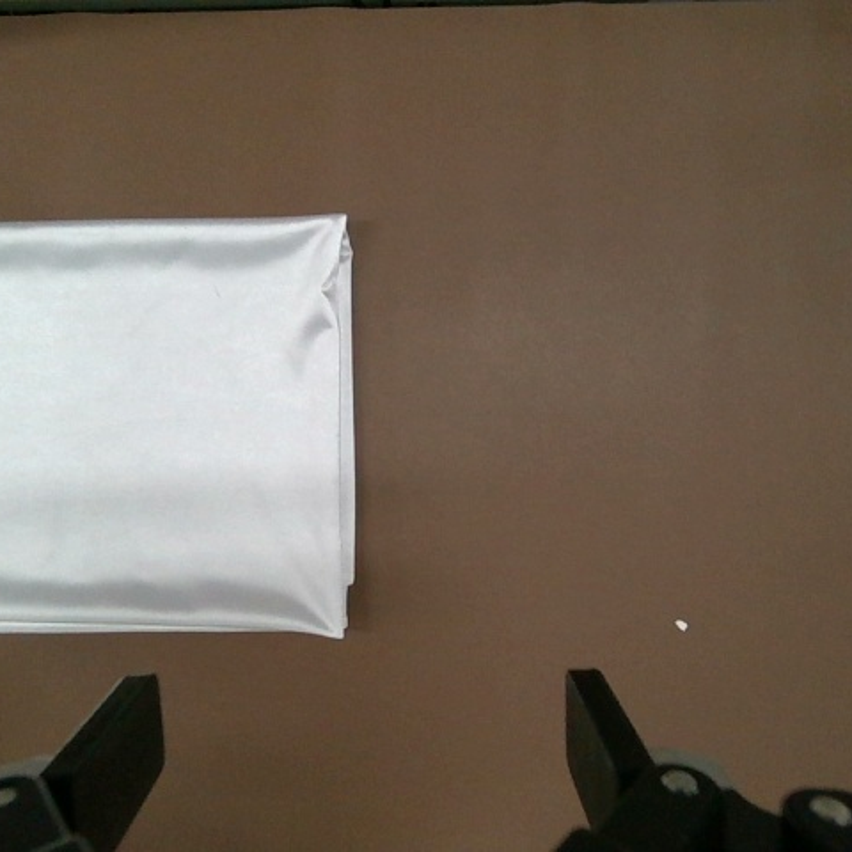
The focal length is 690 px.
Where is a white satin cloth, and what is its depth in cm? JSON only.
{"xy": [96, 412], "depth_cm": 58.2}
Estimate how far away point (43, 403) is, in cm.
58.3
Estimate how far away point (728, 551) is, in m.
0.572
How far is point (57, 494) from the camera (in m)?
0.585
